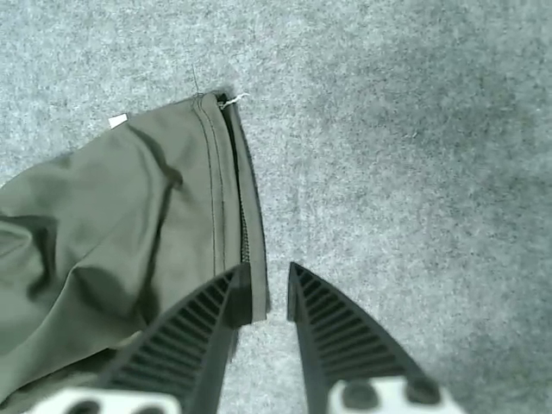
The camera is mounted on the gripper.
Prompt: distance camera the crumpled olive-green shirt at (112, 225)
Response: 10.5 in

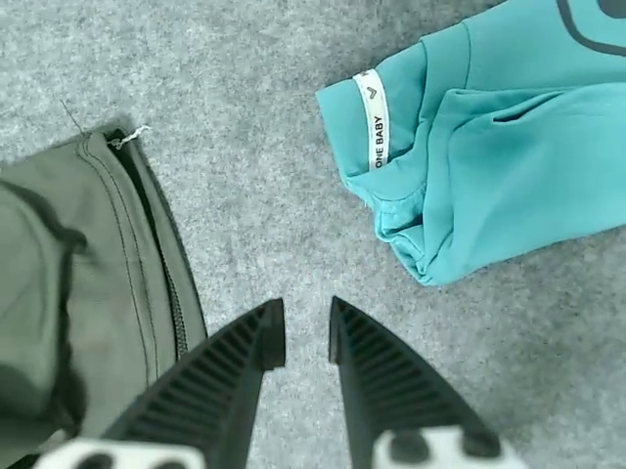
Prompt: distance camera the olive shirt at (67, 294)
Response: 9.4 in

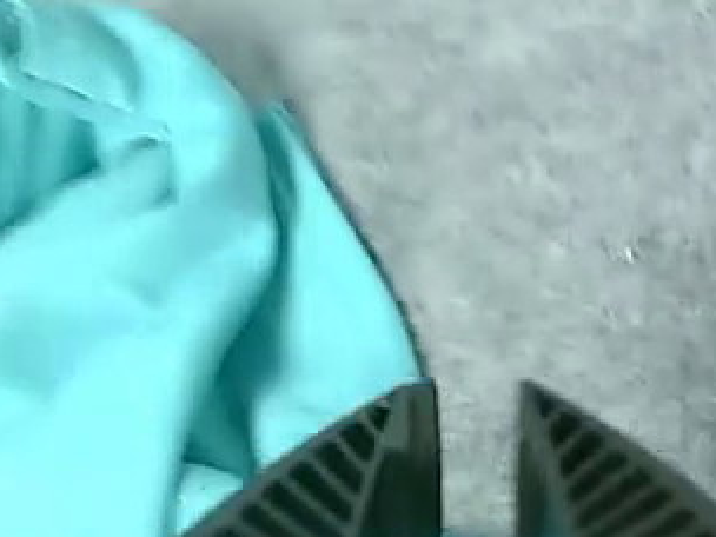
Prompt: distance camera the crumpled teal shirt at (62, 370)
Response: 9.8 in

